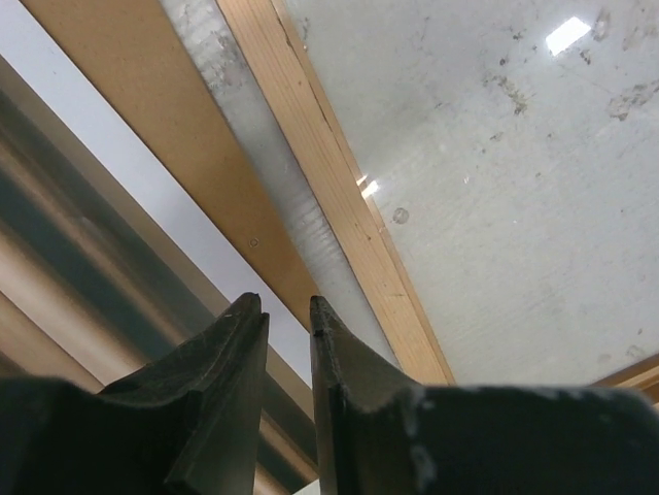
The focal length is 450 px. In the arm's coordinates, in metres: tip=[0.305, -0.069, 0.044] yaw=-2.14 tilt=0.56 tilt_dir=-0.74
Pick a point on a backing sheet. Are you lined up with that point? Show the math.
Backing sheet: pixel (144, 113)
Going straight down, the gripper lands at: (280, 269)
Offset right in the image ≈ -0.045 m
Offset up in the image ≈ 0.060 m
Image right, in the arm's axes = (cos(yaw), sin(yaw)) = (cos(-2.14), sin(-2.14)) = (-0.539, -0.842)
Image up, in the arm's axes = (-sin(yaw), cos(yaw)) = (0.842, -0.539)
Move = offset right · image right + offset up · image up = -0.045 · (-0.539, -0.842) + 0.060 · (0.842, -0.539) = (0.075, 0.006) m
Target = tip + move = (0.305, -0.069) + (0.075, 0.006) = (0.380, -0.063) m
Length of the move = √(0.075² + 0.006²) = 0.075 m
Lined up (within 0.02 m)? 0.075 ≥ 0.02, so no
